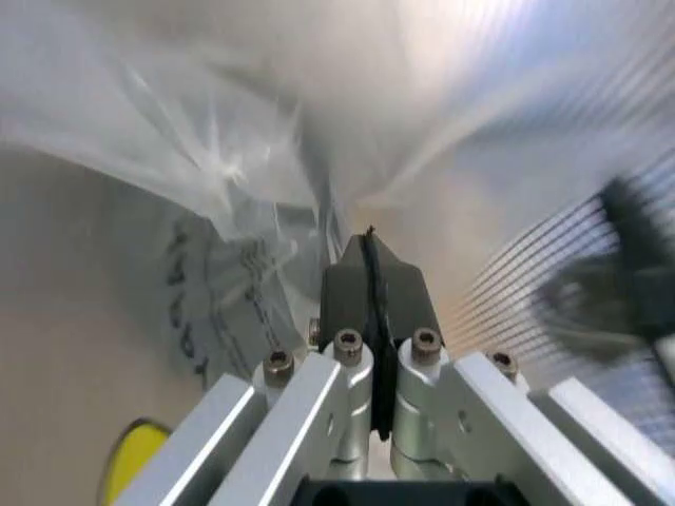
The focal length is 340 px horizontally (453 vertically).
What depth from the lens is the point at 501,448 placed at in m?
0.06

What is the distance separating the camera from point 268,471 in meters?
0.06

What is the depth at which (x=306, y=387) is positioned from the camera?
0.231 ft

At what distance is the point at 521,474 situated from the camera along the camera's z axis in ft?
0.19

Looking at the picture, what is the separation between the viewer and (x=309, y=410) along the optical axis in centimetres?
6.5

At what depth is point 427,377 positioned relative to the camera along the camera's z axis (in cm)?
8.5

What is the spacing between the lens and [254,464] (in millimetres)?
58
